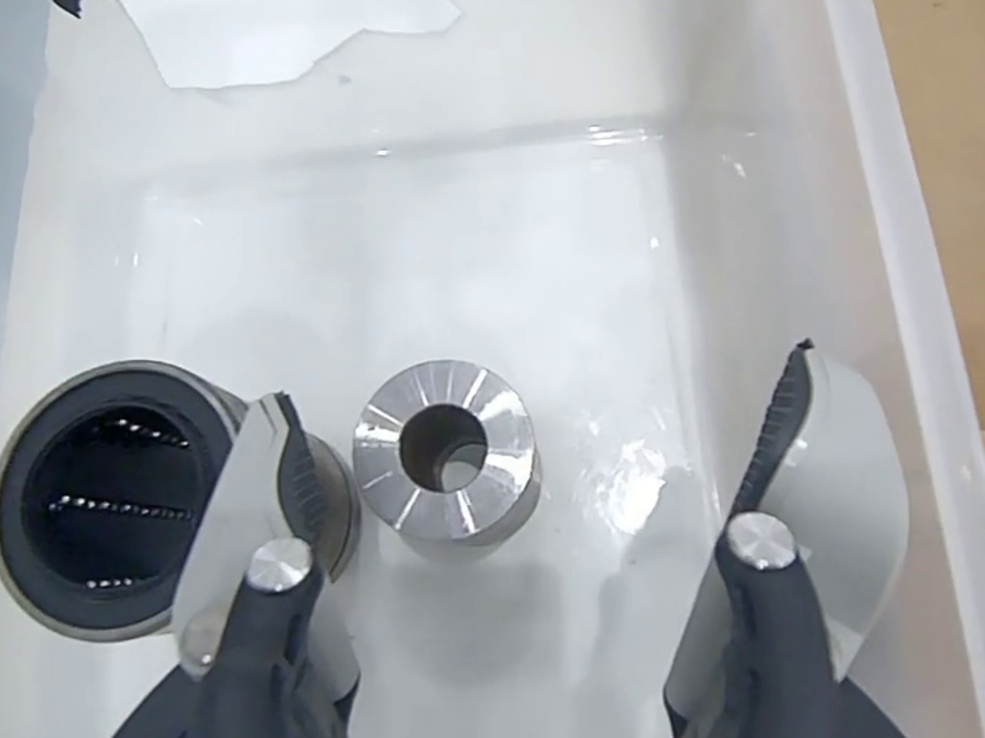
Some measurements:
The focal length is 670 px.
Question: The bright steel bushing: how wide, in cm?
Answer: Maybe 3.8 cm.

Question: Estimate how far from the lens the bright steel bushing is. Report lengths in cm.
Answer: Approximately 14.8 cm.

